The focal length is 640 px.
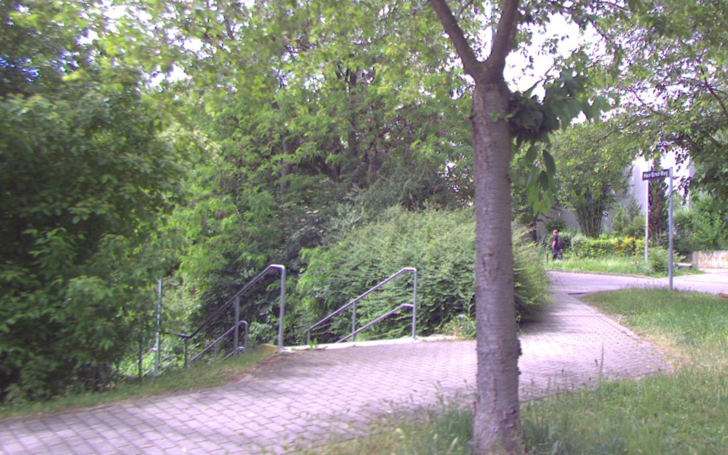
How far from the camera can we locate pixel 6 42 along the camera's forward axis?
6.81 meters

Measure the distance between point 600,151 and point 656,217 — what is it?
2051 centimetres

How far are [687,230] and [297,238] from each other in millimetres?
21096

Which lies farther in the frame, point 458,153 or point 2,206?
point 458,153

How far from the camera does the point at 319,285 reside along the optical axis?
41.0 feet

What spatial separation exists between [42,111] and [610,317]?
8.58 m

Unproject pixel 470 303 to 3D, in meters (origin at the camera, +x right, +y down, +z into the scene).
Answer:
(1.54, 1.04, 9.11)

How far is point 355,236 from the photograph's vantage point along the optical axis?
1304cm

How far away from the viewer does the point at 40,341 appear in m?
6.24

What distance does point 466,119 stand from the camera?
353 cm

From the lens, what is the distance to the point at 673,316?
917cm

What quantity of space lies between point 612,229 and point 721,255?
5.90 meters

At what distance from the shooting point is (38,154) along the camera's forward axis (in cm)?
665

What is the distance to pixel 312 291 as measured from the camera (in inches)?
485

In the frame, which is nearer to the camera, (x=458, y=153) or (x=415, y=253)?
(x=415, y=253)

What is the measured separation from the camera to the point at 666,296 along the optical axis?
12412 mm

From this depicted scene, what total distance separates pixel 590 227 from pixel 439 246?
2593cm

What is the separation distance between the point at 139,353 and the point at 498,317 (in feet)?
53.8

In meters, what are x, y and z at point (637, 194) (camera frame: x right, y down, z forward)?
(14.93, -1.74, 34.01)

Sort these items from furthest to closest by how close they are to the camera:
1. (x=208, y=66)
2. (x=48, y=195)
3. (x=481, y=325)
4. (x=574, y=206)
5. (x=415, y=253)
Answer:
(x=574, y=206), (x=415, y=253), (x=481, y=325), (x=48, y=195), (x=208, y=66)

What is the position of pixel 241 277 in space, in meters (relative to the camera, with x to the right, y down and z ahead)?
(-2.85, 1.14, 15.31)

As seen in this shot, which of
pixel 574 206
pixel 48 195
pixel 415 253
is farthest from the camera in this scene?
pixel 574 206

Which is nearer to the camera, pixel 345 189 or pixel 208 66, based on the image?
pixel 208 66
